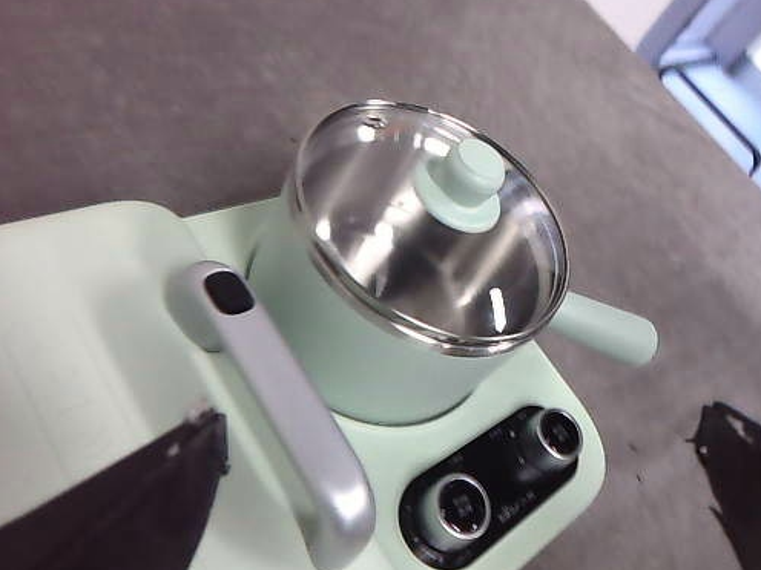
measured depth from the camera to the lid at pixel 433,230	33.3 centimetres.
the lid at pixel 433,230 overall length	15.2 centimetres.
